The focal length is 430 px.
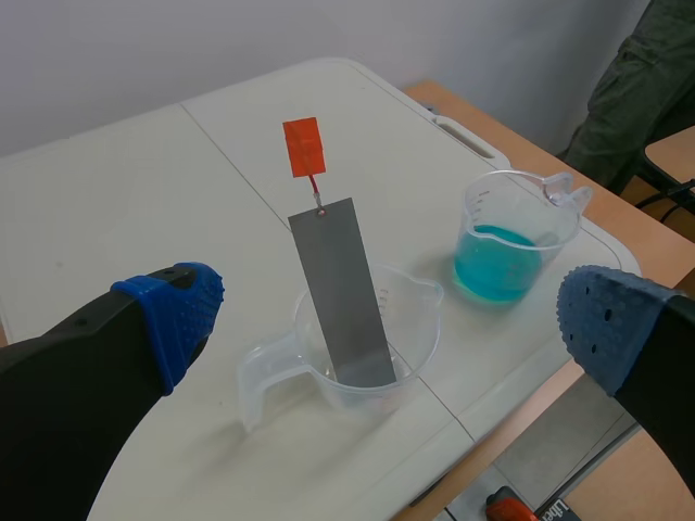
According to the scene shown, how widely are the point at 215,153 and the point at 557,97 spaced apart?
41.04 inches

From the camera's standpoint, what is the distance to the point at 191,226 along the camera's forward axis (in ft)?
1.39

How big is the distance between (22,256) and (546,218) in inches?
18.83

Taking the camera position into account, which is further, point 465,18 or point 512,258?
point 465,18

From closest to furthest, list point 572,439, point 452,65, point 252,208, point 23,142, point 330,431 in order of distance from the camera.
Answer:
point 330,431, point 252,208, point 23,142, point 452,65, point 572,439

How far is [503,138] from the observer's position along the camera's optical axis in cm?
66.0

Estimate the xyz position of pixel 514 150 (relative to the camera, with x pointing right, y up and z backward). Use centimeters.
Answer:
(24.6, 18.0, -64.3)

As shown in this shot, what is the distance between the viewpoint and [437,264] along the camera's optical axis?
408 mm

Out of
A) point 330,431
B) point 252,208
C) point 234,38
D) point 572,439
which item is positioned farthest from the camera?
point 572,439

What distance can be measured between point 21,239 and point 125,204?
96mm

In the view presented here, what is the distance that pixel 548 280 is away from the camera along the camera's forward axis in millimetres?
401

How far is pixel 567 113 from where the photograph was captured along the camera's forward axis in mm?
1254

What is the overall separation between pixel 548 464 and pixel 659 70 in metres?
0.87

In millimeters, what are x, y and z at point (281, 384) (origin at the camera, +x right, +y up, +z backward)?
(-53, -89, -327)

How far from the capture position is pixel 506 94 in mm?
1037

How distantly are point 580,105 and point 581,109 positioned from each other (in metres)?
0.02

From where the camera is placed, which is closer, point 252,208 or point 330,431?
point 330,431

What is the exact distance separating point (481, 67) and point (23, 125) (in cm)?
84.4

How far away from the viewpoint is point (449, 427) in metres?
0.31

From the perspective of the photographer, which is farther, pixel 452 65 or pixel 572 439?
pixel 572 439

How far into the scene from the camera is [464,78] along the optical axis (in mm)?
918

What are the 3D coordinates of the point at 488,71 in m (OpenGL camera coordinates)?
(0.303, 0.439, -0.939)

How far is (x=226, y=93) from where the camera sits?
1.874 ft
